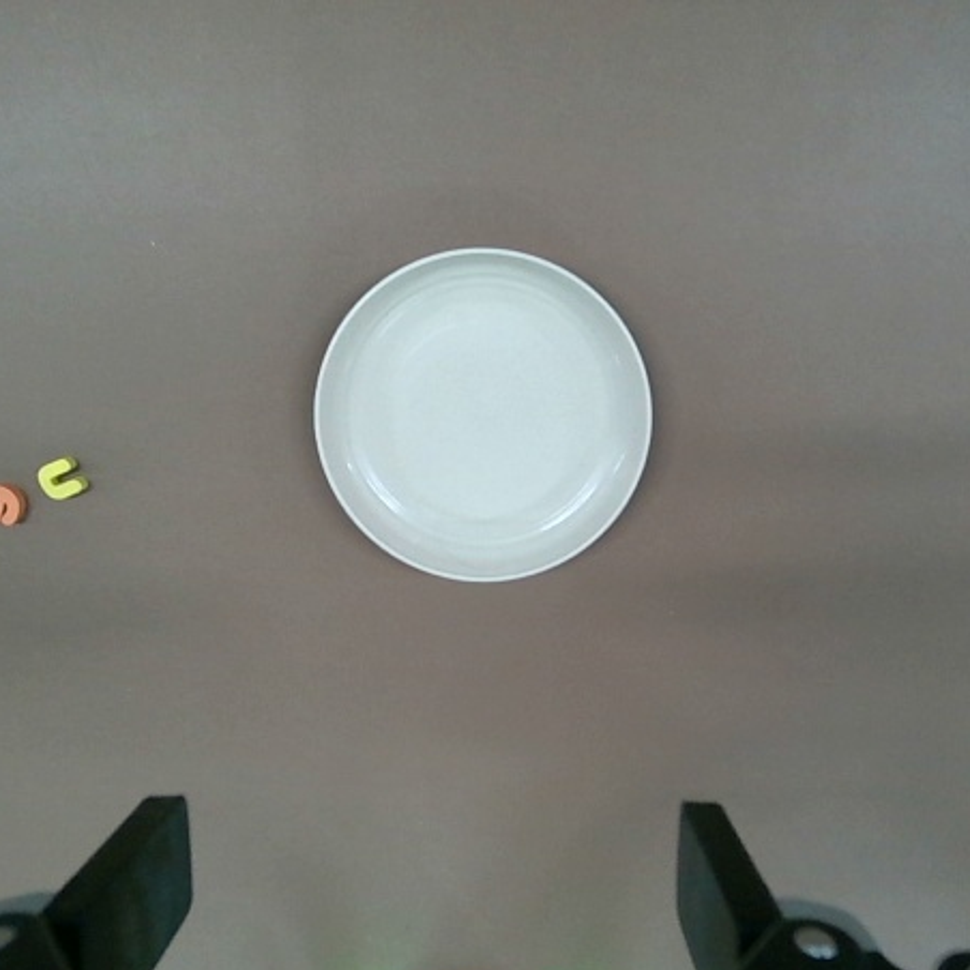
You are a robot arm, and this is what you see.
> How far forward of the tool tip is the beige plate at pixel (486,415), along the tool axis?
~35.6 centimeters
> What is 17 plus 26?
43
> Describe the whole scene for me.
An empty, pale round plate sits near the middle of a plain brownish-grey surface. Two small letter-like pieces, one yellow and one orange, lie at the left, with the orange one partly cut off by the edge of the photo. The dark jaws of a gripper show at the two bottom corners.
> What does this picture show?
It shows a view from above of a pale plate and two small colourful pieces on a plain surface, with a dark gripper at the bottom.
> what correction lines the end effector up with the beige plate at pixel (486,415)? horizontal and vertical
right by 0.8 centimeters / up by 8.2 centimeters
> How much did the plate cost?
The photo can't tell me that.
